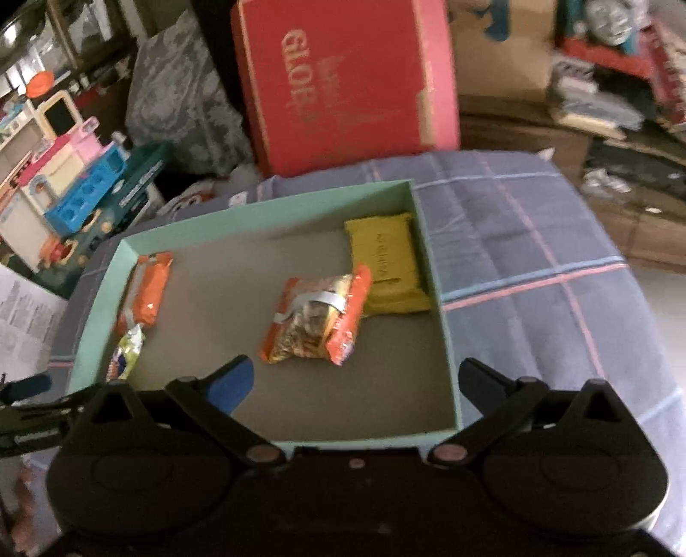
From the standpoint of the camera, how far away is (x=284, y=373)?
268mm

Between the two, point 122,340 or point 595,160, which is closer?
point 122,340

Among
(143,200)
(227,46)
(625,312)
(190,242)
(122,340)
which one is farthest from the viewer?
(143,200)

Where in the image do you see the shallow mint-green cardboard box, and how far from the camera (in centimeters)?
(428, 275), 25.6 centimeters

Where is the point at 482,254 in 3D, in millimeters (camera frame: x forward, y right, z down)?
(309, 130, -29)

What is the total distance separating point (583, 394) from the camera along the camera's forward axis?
6.5cm

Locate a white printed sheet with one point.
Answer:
(25,317)

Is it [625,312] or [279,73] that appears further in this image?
[279,73]

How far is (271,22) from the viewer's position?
35.8 cm

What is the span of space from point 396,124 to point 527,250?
0.28 meters

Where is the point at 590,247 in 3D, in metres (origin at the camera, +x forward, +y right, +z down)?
(0.297, 0.275, -0.041)

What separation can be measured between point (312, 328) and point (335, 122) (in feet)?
1.19

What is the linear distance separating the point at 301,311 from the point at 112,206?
29.19 inches

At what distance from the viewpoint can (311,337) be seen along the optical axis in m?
0.24

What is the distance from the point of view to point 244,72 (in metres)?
0.42

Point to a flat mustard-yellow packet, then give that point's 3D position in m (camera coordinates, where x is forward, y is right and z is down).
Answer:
(390, 266), at (0.291, 0.032, -0.015)

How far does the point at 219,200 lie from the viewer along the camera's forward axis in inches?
17.25

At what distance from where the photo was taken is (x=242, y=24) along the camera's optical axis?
1.181ft

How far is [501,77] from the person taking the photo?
0.44 metres

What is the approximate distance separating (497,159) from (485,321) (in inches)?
10.77
